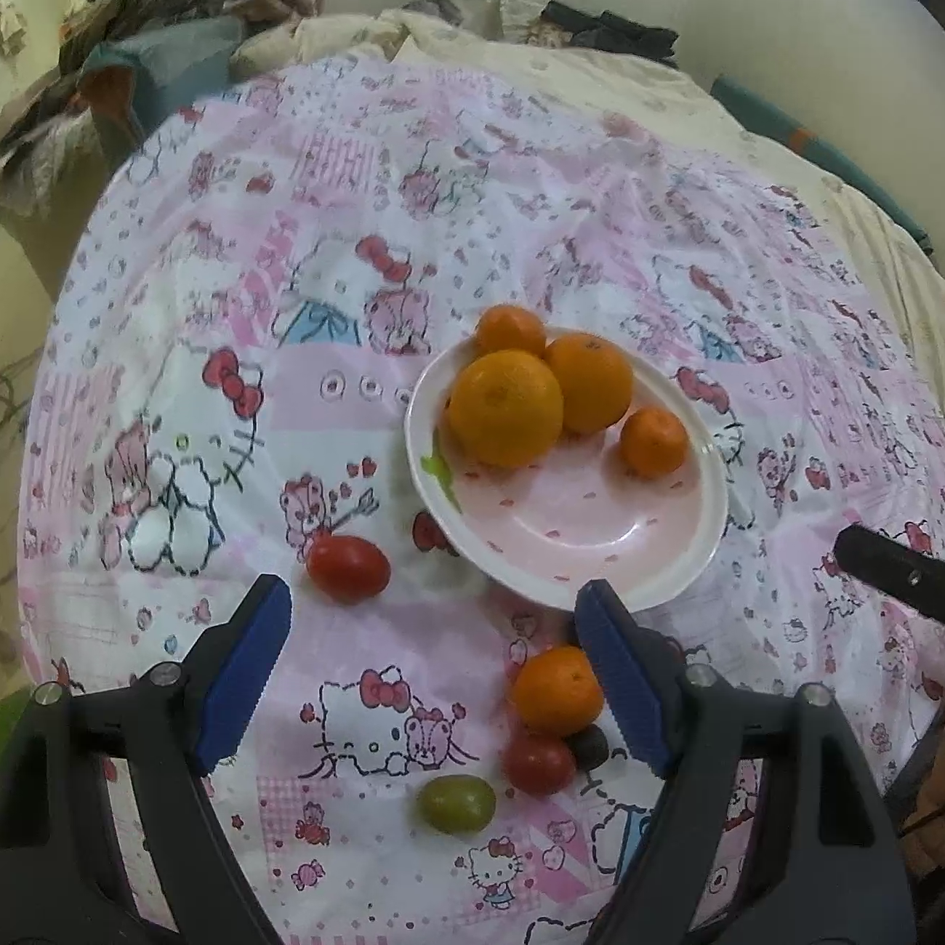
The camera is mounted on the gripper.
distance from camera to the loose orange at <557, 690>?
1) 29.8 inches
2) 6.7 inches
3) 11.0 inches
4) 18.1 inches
2
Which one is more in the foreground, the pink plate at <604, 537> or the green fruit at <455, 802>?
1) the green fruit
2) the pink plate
1
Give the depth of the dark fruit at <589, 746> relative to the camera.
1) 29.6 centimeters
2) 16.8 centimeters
2
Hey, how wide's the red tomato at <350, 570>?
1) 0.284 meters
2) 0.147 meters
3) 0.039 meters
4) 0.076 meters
3
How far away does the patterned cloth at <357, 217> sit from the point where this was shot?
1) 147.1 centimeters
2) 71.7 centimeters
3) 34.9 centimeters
3
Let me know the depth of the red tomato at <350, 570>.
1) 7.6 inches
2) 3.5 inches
1
